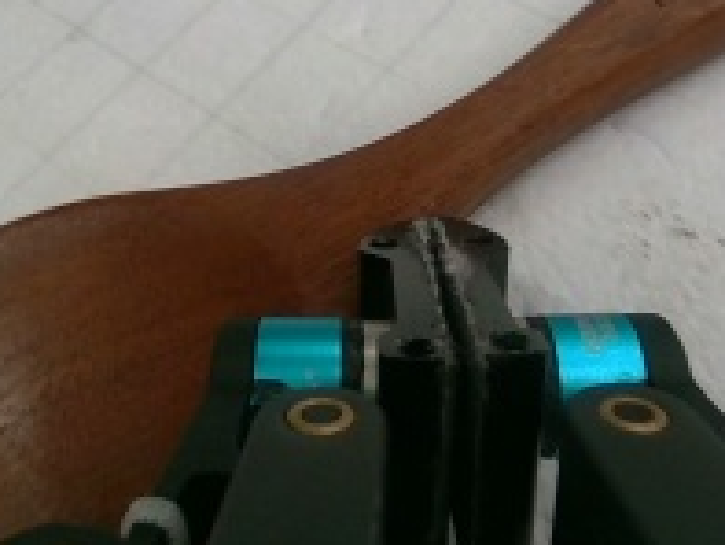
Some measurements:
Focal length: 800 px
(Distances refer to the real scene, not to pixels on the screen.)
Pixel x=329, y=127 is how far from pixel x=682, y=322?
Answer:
6.2 centimetres
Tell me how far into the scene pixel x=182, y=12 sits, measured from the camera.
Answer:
15.0 centimetres
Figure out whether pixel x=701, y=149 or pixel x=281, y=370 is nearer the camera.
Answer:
pixel x=281, y=370
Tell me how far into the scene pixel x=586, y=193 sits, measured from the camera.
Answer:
11.9 centimetres
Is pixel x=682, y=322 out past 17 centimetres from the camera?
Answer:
no
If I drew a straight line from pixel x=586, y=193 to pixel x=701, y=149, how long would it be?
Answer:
1.9 centimetres
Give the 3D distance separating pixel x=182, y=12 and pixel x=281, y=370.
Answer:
9.6 centimetres
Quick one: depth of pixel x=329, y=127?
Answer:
13.2 centimetres
